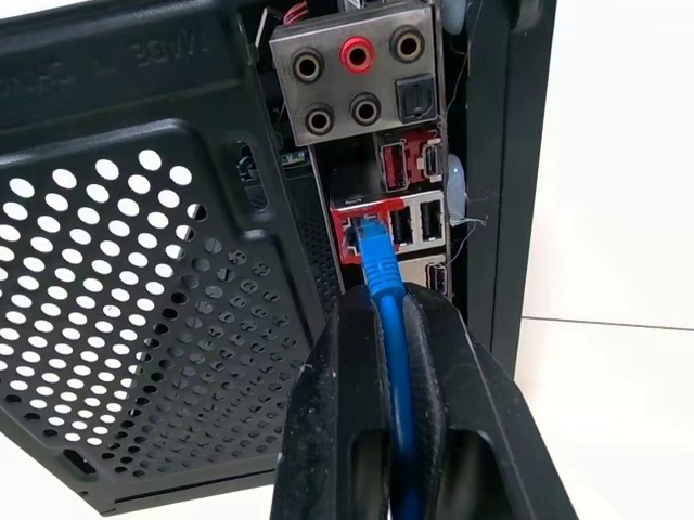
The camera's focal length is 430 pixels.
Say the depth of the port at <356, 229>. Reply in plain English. Roughly 11.5 cm from the viewpoint.
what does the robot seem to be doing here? it seems to be plugging a blue network cable into, or unplugging it from, the back of a computer.
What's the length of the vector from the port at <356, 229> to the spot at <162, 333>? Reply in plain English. Close to 6.9 cm.
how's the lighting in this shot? it's bright, with the white background looking washed out while the dark parts still show up fairly clearly.
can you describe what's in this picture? a black gripper holds a blue cable at the back panel of a black computer case, which has audio jacks, usb ports and a vent full of round holes, against a white background.
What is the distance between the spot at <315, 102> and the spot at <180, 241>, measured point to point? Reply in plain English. Roughly 5.1 cm in a straight line.
